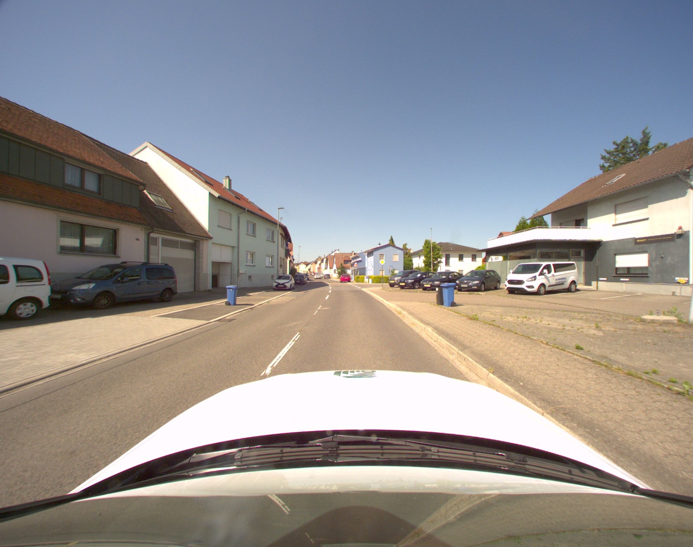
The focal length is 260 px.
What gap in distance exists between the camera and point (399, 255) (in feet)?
151

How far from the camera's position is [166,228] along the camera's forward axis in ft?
48.9

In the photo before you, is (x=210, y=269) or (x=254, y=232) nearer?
(x=210, y=269)

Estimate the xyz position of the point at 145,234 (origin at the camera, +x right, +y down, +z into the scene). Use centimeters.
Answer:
(-1109, -199, 1398)

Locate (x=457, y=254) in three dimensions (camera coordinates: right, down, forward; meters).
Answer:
(19.40, -3.06, 47.35)

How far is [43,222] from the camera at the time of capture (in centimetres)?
980

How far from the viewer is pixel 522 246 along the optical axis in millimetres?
20840

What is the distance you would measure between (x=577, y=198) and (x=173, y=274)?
2873cm

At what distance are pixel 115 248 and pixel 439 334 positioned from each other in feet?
56.1

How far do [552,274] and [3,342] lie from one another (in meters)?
21.9

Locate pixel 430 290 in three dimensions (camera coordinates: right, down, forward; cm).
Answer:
(580, 134, 1907)

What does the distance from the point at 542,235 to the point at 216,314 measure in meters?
21.9

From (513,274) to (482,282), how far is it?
185cm

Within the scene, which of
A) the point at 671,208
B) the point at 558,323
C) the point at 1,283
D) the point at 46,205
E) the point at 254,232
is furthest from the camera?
the point at 254,232

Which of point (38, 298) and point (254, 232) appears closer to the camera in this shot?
point (38, 298)

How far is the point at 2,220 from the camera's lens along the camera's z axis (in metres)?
8.74

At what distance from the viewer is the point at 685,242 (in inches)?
537

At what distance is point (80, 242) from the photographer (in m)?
11.2

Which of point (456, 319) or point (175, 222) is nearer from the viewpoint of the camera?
point (456, 319)

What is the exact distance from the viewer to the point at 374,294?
18.2 m

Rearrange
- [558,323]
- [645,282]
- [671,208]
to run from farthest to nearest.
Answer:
[645,282] → [671,208] → [558,323]

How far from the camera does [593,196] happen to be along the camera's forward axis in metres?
18.3

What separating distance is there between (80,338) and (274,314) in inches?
204
